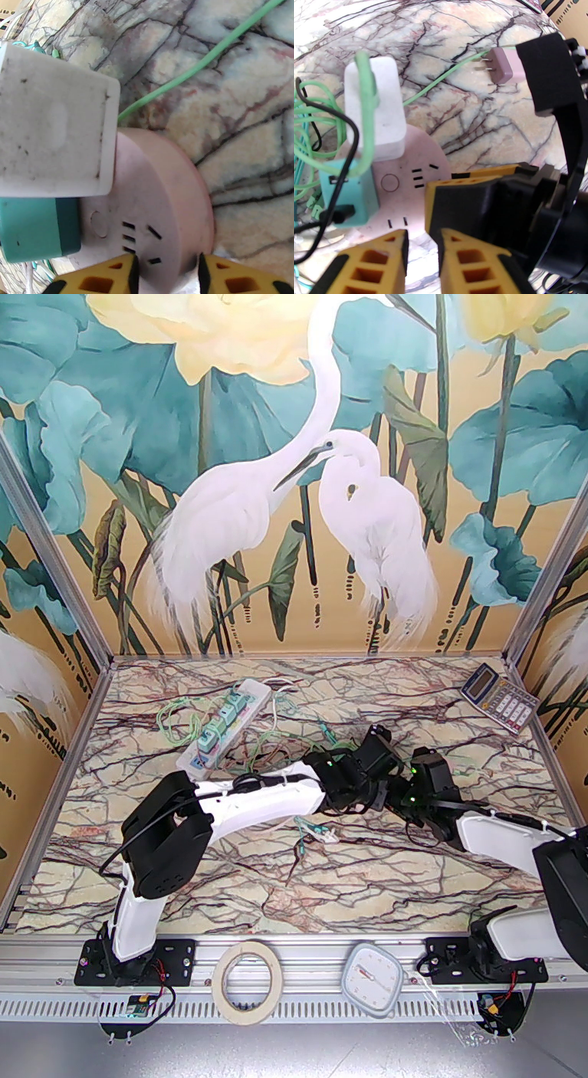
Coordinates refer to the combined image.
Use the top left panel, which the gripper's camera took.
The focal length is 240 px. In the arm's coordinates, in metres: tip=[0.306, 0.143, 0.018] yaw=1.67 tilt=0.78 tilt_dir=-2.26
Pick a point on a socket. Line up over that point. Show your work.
Socket: at (166, 185)
Where the gripper would land: (177, 246)
Offset right in the image ≈ -0.001 m
Offset up in the image ≈ 0.027 m
Image right, in the arm's axes = (cos(yaw), sin(yaw)) = (cos(1.67), sin(1.67)) = (-0.099, 0.995)
Image up, in the arm's axes = (-sin(yaw), cos(yaw)) = (-0.995, -0.099)
Move = offset right × image right + offset up × image up = -0.001 × (-0.099, 0.995) + 0.027 × (-0.995, -0.099) = (-0.027, -0.004) m
New position = tip + move = (0.306, 0.143) + (-0.027, -0.004) = (0.279, 0.139) m
Distance to move = √((-0.027)² + (-0.004)²) = 0.027 m
Lined up before moving (within 0.02 m)? 0.027 ≥ 0.02, so no
